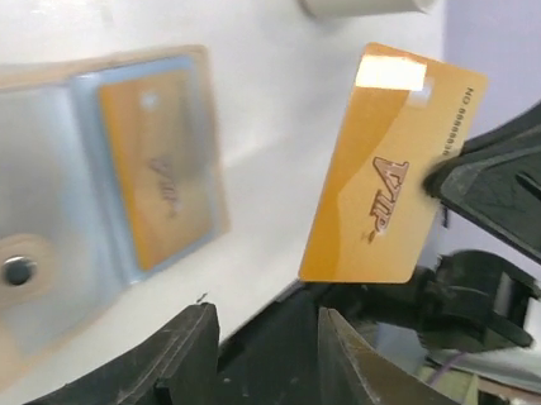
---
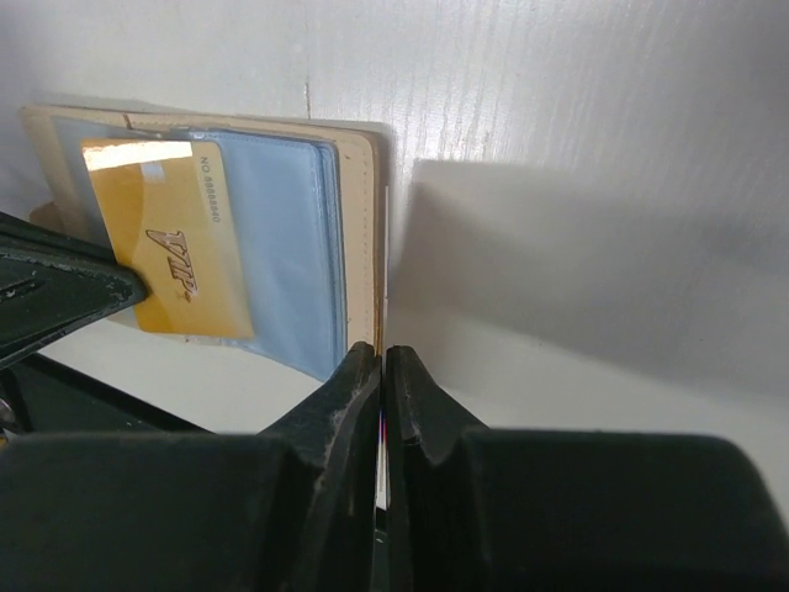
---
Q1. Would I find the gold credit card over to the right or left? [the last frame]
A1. left

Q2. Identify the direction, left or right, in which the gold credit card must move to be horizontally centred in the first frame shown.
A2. left

